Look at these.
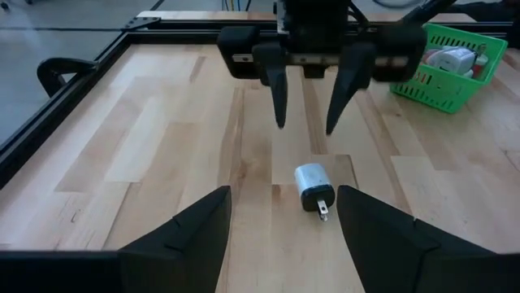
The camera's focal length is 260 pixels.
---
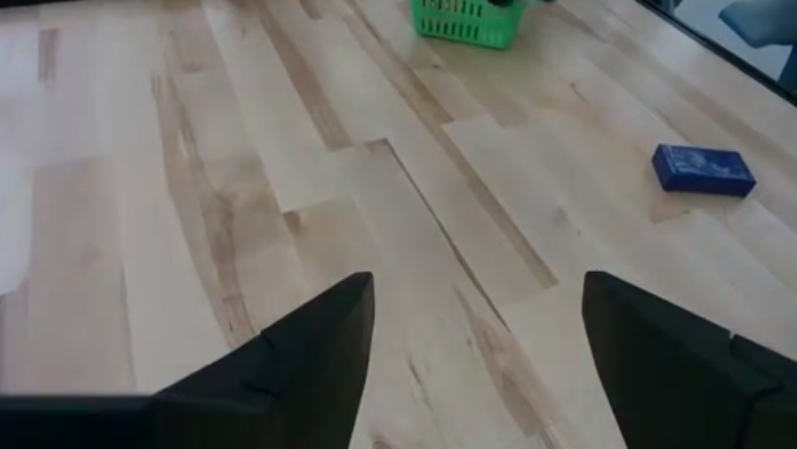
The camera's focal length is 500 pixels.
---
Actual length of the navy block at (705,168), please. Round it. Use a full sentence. In real life, the navy block at (705,168) is about 7 cm long.
